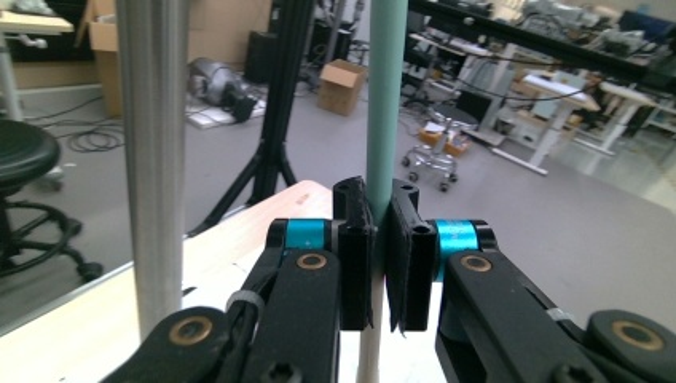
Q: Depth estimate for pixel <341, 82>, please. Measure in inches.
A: I'd estimate 106.8 in.
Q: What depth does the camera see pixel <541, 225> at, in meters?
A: Roughly 2.128 m.
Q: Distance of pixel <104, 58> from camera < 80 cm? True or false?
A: false
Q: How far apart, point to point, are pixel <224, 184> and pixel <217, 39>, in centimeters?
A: Around 161.4 cm.
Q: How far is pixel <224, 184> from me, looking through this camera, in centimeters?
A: Depth: 166.4 cm.
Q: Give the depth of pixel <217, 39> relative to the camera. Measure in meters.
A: About 2.709 m from the camera.
